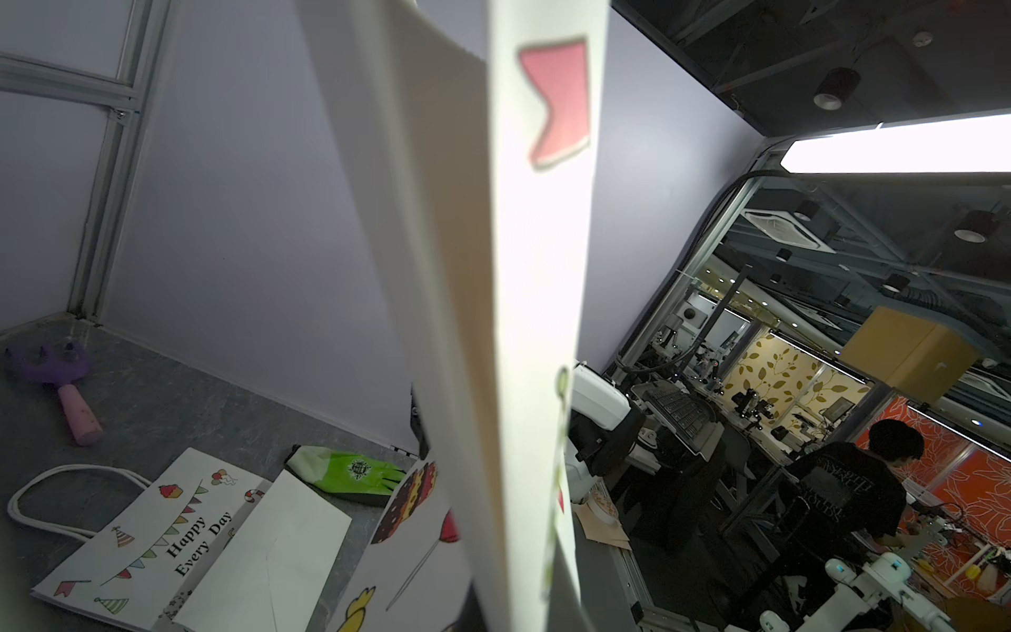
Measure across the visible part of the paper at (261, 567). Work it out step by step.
Physical span: about 14.0 cm
Edges: (229, 544), (314, 606)
Span in the image = sqrt((314 - 229)^2 + (606 - 544)^2) = 105 px
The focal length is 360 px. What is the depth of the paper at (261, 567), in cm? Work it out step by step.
Depth = focal length * physical span / span in the image = 360 * 14.0 / 105 = 48.0 cm
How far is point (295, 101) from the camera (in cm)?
61.3
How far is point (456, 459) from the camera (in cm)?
6.2
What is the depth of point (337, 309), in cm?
71.8
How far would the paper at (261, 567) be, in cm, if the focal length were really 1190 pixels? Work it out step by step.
Depth = focal length * physical span / span in the image = 1190 * 14.0 / 105 = 158.7 cm
